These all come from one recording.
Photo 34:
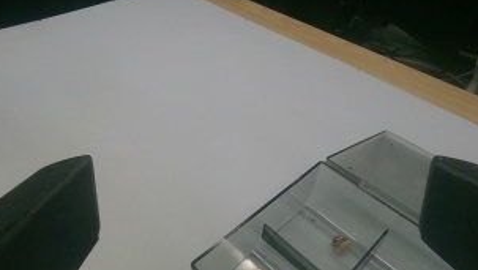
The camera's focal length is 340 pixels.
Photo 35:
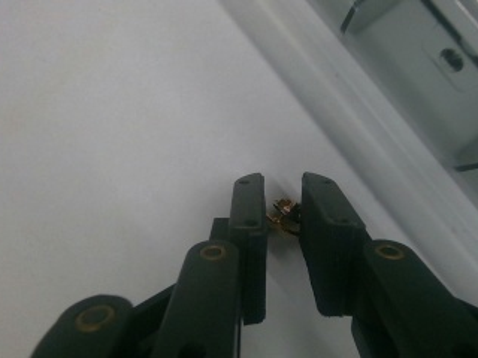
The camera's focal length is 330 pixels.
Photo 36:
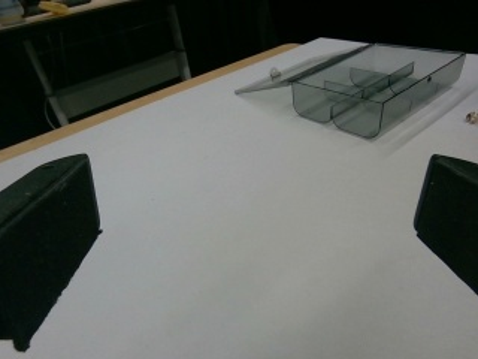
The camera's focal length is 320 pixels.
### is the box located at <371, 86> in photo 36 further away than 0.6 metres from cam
no

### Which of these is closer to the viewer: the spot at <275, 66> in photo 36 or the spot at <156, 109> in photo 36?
the spot at <156, 109> in photo 36

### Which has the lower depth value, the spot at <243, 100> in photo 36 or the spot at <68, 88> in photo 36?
the spot at <243, 100> in photo 36

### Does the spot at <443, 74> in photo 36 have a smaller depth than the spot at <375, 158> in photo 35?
no

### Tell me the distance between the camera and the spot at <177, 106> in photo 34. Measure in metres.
0.364 metres

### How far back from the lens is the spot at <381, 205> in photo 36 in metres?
0.269 metres

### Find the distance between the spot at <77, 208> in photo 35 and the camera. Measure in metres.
0.111 metres

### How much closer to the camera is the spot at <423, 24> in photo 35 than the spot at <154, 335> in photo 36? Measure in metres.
0.122 metres

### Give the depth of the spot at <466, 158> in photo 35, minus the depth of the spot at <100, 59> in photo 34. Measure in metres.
-0.338 metres

